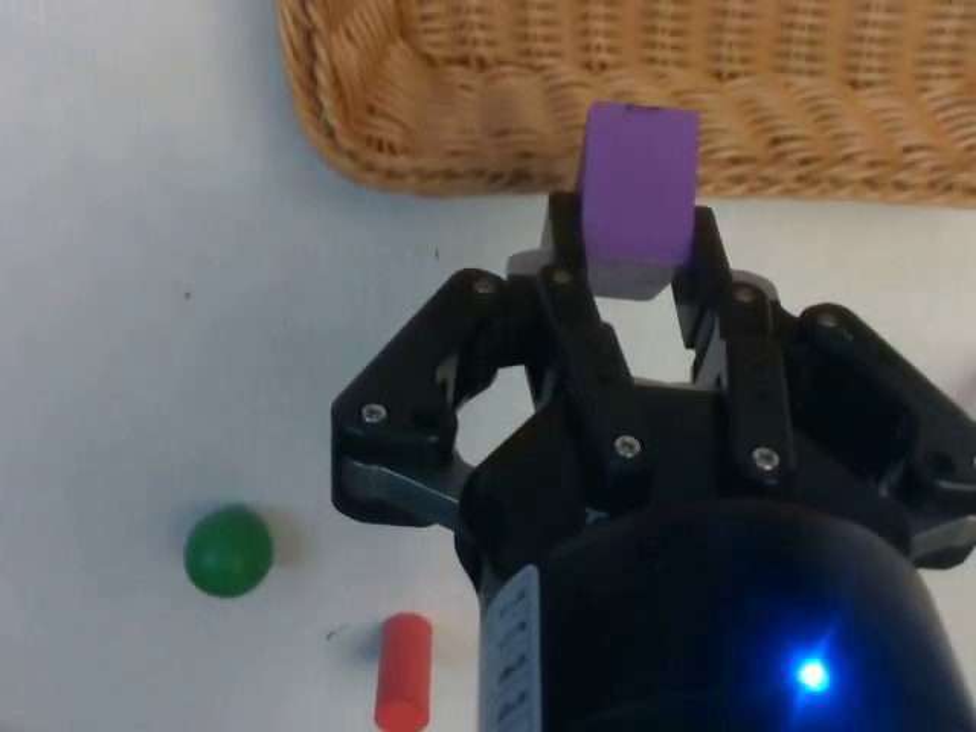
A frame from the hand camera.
the block located at (638, 199) longest dimension - 4.5 cm.
gripper opening for the block located at (638, 199) - 2.6 cm.
the block located at (638, 199) distance from viewpoint - 20.9 cm.
